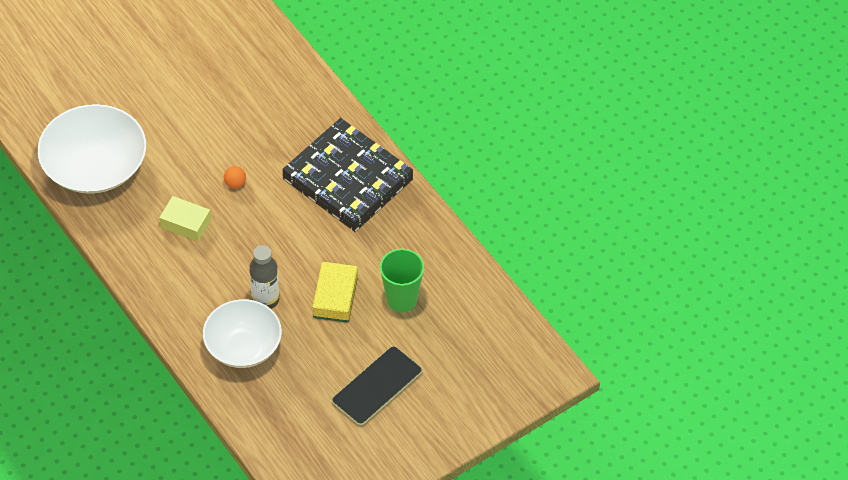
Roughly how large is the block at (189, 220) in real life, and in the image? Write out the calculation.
True size: about 8.1 cm
Edge pixels: (164, 211), (206, 226)
Size in pixels = sqrt((206 - 164)^2 + (226 - 211)^2) = 45 px
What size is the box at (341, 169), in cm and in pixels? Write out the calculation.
True size: about 17.9 cm
Edge pixels: (309, 146), (386, 203)
Size in pixels = sqrt((386 - 309)^2 + (203 - 146)^2) = 96 px
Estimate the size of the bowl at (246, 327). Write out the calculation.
True size: about 12.2 cm
Edge pixels: (216, 358), (267, 307)
Size in pixels = sqrt((267 - 216)^2 + (358 - 307)^2) = 72 px
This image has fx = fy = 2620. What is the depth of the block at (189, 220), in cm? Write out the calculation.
Depth = focal length * true size / size in pixels = 2620 * 8.1 / 45 = 471.6 cm
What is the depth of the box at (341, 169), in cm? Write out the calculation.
Depth = focal length * true size / size in pixels = 2620 * 17.9 / 96 = 488.5 cm
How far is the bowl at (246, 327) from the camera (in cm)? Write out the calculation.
Depth = focal length * true size / size in pixels = 2620 * 12.2 / 72 = 443.9 cm
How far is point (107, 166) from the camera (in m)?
4.652
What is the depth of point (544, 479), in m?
5.232
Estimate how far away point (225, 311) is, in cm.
444.5
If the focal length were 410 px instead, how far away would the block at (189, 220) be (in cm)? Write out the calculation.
Depth = focal length * true size / size in pixels = 410 * 8.1 / 45 = 73.8 cm
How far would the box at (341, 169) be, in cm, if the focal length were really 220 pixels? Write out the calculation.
Depth = focal length * true size / size in pixels = 220 * 17.9 / 96 = 41.0 cm
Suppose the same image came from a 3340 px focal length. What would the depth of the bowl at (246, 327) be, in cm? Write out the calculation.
Depth = focal length * true size / size in pixels = 3340 * 12.2 / 72 = 565.9 cm
